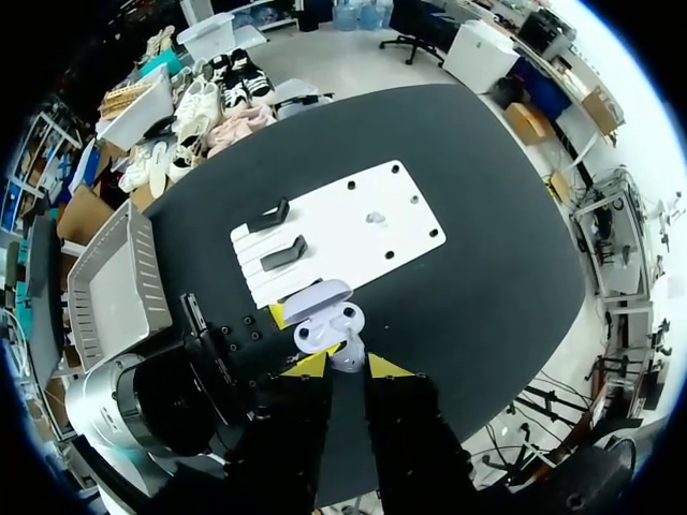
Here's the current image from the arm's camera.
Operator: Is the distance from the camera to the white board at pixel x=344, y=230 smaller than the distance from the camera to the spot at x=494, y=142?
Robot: yes
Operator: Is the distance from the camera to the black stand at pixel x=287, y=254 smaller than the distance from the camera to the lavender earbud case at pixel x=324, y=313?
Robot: no
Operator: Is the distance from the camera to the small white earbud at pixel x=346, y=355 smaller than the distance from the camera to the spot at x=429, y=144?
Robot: yes
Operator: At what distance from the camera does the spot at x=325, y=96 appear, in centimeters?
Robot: 102 cm
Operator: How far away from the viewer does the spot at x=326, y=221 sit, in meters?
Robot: 0.32 m
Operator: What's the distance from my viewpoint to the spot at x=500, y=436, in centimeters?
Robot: 99 cm
